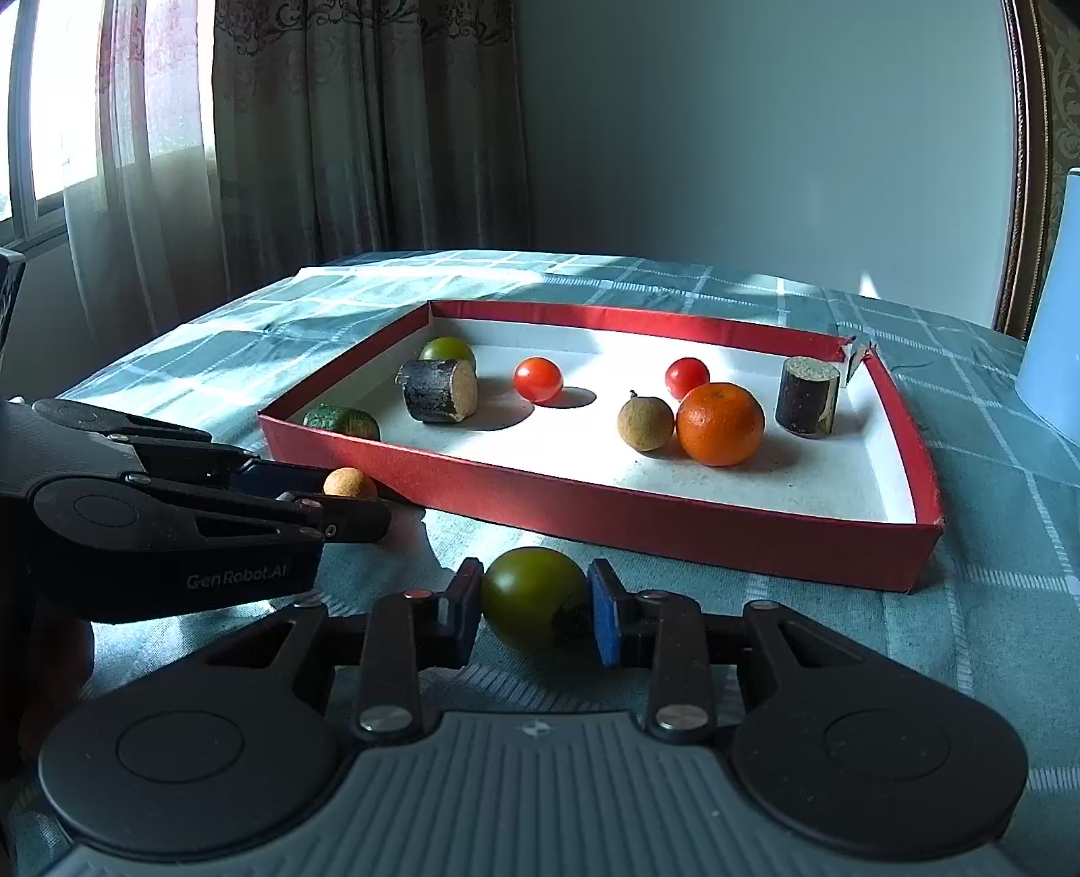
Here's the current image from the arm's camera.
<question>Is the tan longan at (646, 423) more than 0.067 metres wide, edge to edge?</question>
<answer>no</answer>
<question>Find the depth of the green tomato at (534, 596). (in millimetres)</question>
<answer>126 millimetres</answer>
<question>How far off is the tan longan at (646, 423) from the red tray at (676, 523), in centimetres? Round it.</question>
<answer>7 centimetres</answer>
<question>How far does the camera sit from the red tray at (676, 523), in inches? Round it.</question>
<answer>7 inches</answer>
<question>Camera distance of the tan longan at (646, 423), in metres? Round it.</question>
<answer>0.23 metres</answer>
